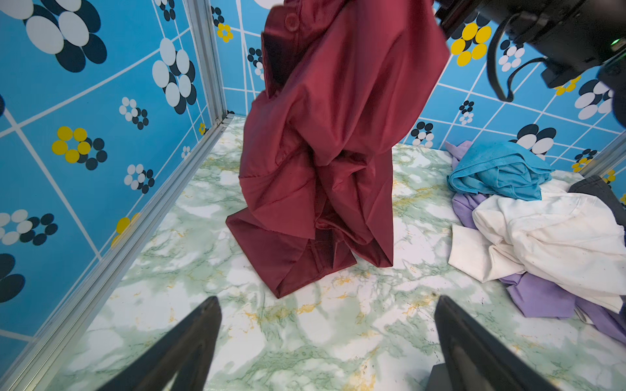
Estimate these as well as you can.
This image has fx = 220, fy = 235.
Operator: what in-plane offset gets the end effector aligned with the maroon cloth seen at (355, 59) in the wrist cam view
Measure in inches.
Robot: right by 0.9 inches, then up by 3.6 inches
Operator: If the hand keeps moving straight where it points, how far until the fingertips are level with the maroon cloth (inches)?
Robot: roughly 4.4 inches
